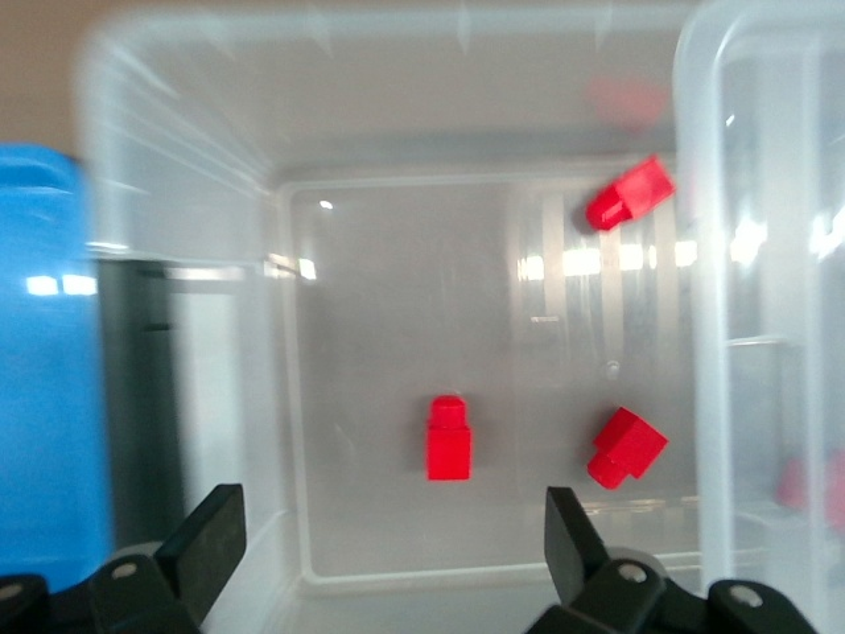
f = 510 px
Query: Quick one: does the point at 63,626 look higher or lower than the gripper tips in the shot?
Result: Lower.
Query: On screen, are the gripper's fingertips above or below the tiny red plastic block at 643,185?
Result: Below.
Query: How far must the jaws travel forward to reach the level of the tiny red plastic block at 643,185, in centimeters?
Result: 20.1 cm.
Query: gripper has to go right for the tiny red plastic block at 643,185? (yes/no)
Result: Yes.
